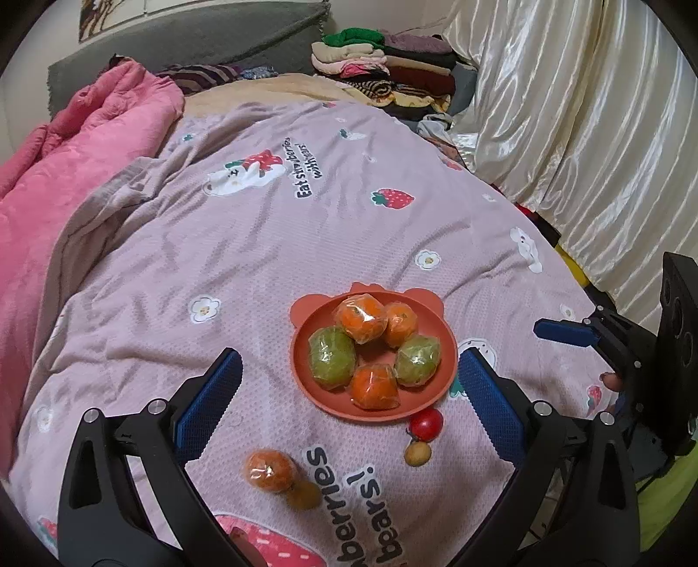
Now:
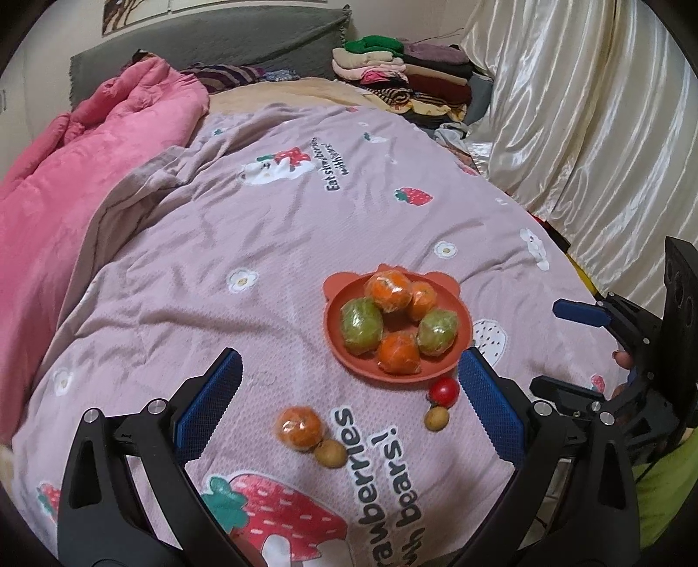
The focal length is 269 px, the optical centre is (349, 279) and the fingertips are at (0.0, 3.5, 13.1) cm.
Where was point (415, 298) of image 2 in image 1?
[392, 325]
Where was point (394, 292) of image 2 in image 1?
[365, 322]
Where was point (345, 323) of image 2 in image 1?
[312, 358]
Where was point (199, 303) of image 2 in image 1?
[160, 338]
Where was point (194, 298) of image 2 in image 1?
[156, 332]
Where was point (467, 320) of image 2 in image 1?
[451, 343]
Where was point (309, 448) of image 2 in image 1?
[280, 490]
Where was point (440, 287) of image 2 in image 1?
[421, 307]
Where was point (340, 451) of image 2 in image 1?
[313, 494]
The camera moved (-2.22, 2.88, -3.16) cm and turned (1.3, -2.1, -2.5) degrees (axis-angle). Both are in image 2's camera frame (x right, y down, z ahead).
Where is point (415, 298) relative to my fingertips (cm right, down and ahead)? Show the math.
Same point in image 1: (392, 325)
Lens distortion: small
Corrected for the turn = (392, 325) rotated by (-1.3, 2.1, 2.5) degrees = (400, 334)
Disparity in y = 334 - 298 = 36 px
Pixels from centre = 334 - 279 = 55 px
Depth = (focal length × move down - pixels from centre × move ahead) / disparity = (269 × 2.88 - 55 × (-3.16)) / 36 = (774.72 - (-173.8)) / 36 = 948.52 / 36 = 26.3 cm
Right of the camera ≈ 6.7 cm
Down from the camera ≈ 2.0 cm
From the fingertips = (right, down, depth) - fingertips = (6.7, 2.0, 26.3) - (0.0, 3.5, 13.1) = (6.7, -1.5, 13.2) cm
Would closing now pinch that exact spot? no
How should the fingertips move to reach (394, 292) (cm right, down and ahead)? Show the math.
Same point in image 1: (365, 322)
Lens distortion: small
Corrected for the turn = (365, 322) rotated by (-1.3, 2.1, 2.5) degrees = (373, 329)
Disparity in y = 329 - 292 = 37 px
Pixels from centre = 329 - 279 = 50 px
Depth = (focal length × move down - pixels from centre × move ahead) / disparity = (269 × 2.88 - 50 × (-3.16)) / 37 = (774.72 - (-158)) / 37 = 932.72 / 37 = 25.2 cm
Right of the camera = (x - centre x) × depth / focal length = (394 - 349) × 25.2 / 269 = 4.2 cm
Down from the camera = (y - centre y) × depth / focal length = (292 - 279) × 25.2 / 269 = 1.2 cm
From the fingertips = (right, down, depth) - fingertips = (4.2, 1.2, 25.2) - (0.0, 3.5, 13.1) = (4.2, -2.3, 12.1) cm
Would closing now pinch that exact spot? no
